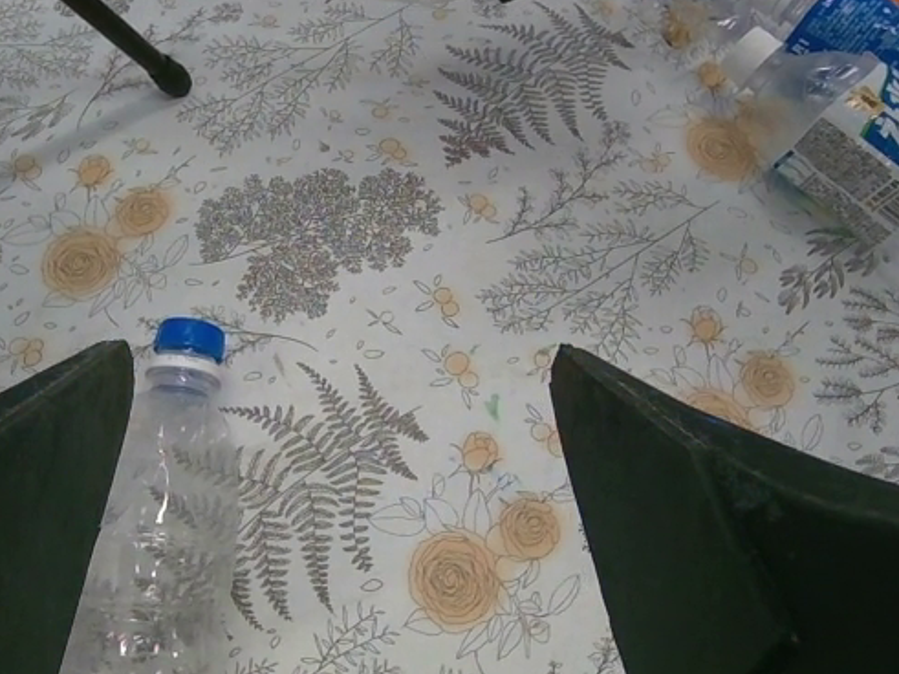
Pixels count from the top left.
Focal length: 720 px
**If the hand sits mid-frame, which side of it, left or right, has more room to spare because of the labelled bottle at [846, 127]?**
left

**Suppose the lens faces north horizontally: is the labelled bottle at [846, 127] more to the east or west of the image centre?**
east

